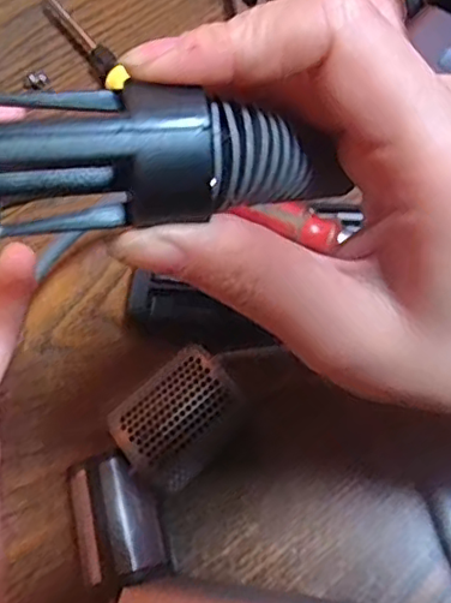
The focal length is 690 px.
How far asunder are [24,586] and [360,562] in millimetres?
125

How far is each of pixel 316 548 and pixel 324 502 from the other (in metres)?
0.016

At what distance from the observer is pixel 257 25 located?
11.6 centimetres

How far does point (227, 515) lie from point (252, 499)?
11 mm

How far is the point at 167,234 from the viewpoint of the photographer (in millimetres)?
131

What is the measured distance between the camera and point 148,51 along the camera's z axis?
12.2cm

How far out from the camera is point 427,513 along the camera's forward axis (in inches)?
10.81

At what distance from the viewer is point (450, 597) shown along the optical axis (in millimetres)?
266

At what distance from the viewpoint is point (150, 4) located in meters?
0.379

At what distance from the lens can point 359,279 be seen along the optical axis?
0.148 metres

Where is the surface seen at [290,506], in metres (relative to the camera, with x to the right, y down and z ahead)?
(0.026, 0.077, 0.283)

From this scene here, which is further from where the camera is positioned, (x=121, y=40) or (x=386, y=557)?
(x=121, y=40)

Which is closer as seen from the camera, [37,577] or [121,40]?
[37,577]

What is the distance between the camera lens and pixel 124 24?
37.6cm

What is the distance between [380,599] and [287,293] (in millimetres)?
173

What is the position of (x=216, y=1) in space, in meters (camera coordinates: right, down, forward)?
(-0.005, -0.171, 0.371)

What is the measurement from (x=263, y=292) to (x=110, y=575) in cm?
14.8

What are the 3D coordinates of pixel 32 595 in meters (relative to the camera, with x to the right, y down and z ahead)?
(-0.071, 0.106, 0.281)

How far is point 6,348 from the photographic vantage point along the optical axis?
0.572ft

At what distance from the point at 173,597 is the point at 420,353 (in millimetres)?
144
